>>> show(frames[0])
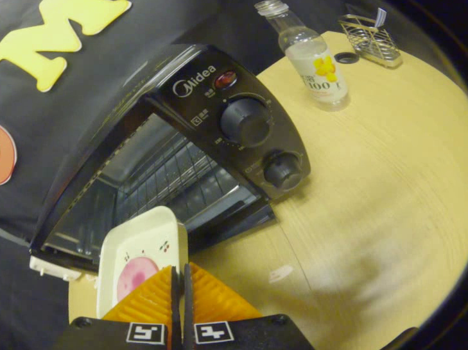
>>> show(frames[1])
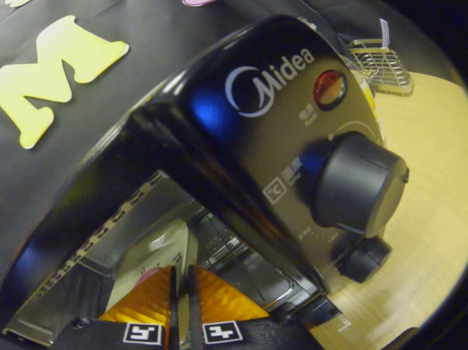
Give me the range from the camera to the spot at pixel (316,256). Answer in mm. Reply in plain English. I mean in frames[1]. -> The camera is 79 mm from the spot at pixel (316,256).
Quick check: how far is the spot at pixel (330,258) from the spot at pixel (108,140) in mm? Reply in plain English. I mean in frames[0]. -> roughly 232 mm
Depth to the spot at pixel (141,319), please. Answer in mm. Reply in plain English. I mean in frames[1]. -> It's 65 mm away.
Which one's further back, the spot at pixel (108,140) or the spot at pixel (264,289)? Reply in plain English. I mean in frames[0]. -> Farther: the spot at pixel (264,289)
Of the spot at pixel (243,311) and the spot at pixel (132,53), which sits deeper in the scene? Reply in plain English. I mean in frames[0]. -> The spot at pixel (132,53), by depth.
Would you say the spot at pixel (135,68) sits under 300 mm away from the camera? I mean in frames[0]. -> No
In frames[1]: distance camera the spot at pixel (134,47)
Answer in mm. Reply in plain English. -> 336 mm from the camera.
